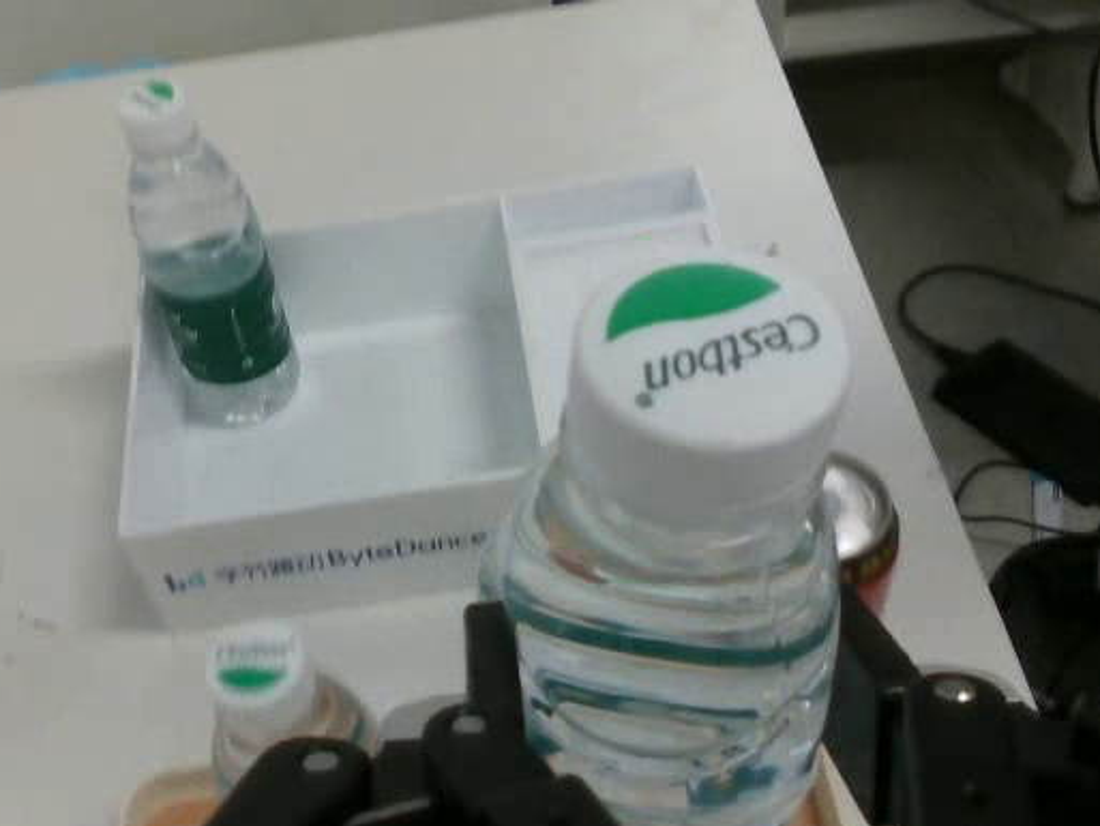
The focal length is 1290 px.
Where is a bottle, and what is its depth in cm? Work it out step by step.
Pixel: (204, 262)
Edges: (145, 270), (261, 231)
Span in the image = √((261 - 145)² + (270 - 231)²) = 122 px
Actual span ≈ 5.8 cm
Distance = focal length · actual span / span in the image = 1290 · 5.8 / 122 = 61.3 cm
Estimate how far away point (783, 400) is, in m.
0.146
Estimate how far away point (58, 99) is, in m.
0.935
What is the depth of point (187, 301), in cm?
62.9
